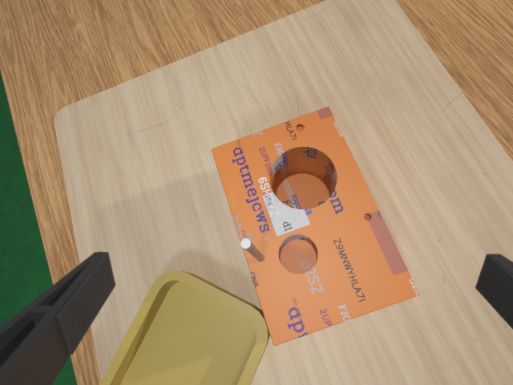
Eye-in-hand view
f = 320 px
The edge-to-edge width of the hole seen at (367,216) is 0.5 centimeters.
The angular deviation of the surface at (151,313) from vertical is 2°.
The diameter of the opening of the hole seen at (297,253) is 2.4 centimeters.
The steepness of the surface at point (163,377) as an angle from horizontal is 0°.
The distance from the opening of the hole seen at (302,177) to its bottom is 5.1 centimeters.
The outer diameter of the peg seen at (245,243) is 0.4 centimeters.
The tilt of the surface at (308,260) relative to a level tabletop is 0°.
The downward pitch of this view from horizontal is 71°.
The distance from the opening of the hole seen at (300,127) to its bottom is 0.4 centimeters.
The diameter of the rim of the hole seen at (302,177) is 4.5 centimeters.
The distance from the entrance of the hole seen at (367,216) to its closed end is 0.5 centimeters.
